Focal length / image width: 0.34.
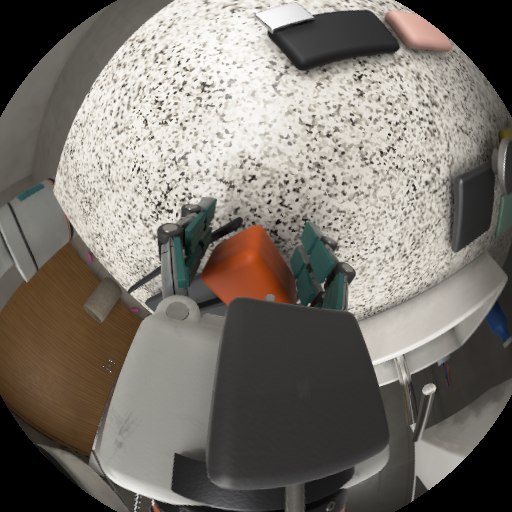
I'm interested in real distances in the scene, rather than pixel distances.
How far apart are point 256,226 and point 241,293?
0.179ft

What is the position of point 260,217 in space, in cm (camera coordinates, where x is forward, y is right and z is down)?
(19.4, 0.5, -4.3)

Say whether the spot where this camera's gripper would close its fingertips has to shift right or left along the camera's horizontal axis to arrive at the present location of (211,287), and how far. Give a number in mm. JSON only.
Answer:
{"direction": "left", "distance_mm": 35}

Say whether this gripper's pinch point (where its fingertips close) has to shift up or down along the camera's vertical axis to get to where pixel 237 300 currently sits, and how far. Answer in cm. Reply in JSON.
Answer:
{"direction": "down", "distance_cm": 2.2}

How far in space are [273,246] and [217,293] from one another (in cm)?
6.0

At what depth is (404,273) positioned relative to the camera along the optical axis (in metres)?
0.213

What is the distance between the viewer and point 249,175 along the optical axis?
167mm

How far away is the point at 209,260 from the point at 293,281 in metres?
0.079

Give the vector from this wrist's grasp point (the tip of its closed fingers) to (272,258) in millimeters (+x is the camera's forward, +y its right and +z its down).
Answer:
(-16, 12, 15)

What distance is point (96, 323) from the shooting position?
1.622 metres

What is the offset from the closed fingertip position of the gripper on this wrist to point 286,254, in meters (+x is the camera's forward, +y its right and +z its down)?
(0.071, 0.038, 0.011)

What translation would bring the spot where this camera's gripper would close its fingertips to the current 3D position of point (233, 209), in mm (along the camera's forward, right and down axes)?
(43, -26, -39)

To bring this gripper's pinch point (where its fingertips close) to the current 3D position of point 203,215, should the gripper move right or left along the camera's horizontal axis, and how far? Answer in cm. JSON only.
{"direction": "left", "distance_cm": 3.6}

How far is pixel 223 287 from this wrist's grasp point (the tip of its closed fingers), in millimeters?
49

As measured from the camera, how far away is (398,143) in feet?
0.382

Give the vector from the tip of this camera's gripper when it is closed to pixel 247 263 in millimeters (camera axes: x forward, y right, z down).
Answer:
(-36, -6, 18)

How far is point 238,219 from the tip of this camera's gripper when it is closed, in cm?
2.8

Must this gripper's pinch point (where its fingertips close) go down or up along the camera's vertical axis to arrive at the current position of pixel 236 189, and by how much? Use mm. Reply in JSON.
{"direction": "up", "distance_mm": 58}

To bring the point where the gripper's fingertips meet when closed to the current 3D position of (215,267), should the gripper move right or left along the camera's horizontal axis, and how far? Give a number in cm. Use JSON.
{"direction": "left", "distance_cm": 2.9}

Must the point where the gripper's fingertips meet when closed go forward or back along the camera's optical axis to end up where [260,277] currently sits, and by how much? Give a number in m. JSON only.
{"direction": "back", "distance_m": 0.030}
